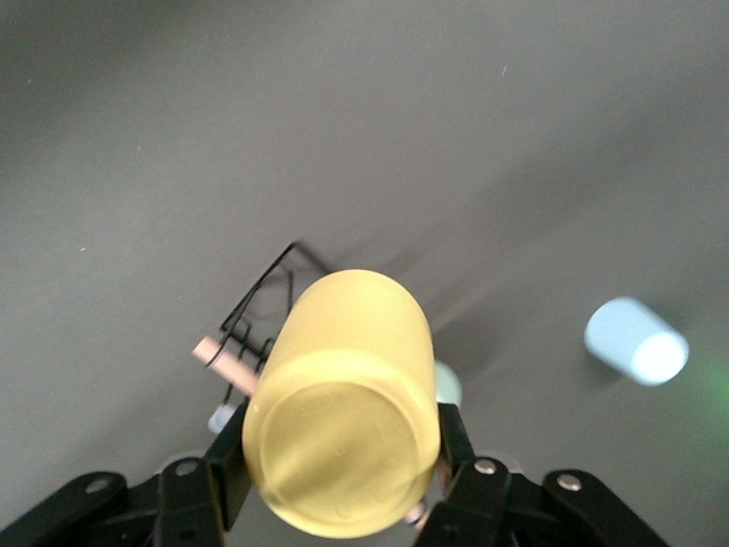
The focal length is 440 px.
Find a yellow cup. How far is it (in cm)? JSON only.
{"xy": [343, 435], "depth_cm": 12.6}
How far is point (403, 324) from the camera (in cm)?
16.5
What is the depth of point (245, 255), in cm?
48.5
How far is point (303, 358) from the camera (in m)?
0.130
